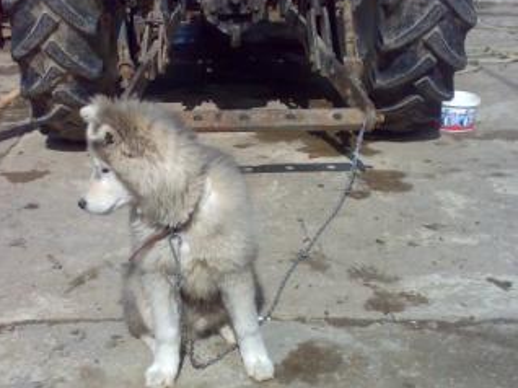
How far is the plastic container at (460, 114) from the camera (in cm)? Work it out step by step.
Edges: (460, 90), (460, 132)
Real size ≈ 23.0 cm
Size in the image = 132 - 90 = 42 px
Focal length ≈ 820 px
Depth = focal length · real size / size in the image = 820 · 23.0 / 42 = 449.0 cm
